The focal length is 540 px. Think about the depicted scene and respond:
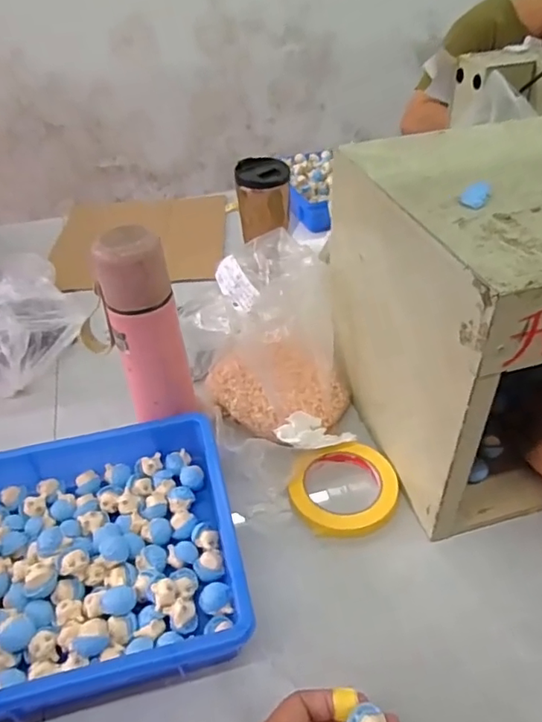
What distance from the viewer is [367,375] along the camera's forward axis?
603mm

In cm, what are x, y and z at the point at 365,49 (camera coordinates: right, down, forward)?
(35.7, -118.3, 205.8)

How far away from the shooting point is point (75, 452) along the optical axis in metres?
0.566

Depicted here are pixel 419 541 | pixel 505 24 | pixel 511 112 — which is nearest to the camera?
pixel 419 541

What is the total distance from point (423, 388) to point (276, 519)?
0.232 m

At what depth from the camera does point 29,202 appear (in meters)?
2.032

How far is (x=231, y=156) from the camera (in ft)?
6.966

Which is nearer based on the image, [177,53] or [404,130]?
[404,130]

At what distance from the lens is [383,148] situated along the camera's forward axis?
0.550 metres

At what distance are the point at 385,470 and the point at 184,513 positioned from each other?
21.0cm

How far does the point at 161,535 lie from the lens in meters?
0.514

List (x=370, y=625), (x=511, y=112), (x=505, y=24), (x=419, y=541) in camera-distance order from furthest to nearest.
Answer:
(x=505, y=24)
(x=511, y=112)
(x=419, y=541)
(x=370, y=625)

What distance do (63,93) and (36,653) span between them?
191.9 centimetres

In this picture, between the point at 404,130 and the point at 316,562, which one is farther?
the point at 404,130

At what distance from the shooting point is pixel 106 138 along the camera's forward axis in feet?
6.532

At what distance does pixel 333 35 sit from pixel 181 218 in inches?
55.14

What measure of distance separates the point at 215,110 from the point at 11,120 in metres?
0.714

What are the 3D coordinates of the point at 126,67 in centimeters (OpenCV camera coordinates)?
(-50.3, -102.0, 188.3)

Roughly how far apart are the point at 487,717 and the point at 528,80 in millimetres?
801

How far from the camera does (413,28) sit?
206.2 cm

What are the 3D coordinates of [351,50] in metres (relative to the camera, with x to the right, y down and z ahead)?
(0.300, -1.164, 2.036)

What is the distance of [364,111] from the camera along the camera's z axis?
84.06 inches

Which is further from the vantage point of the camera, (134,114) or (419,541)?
(134,114)
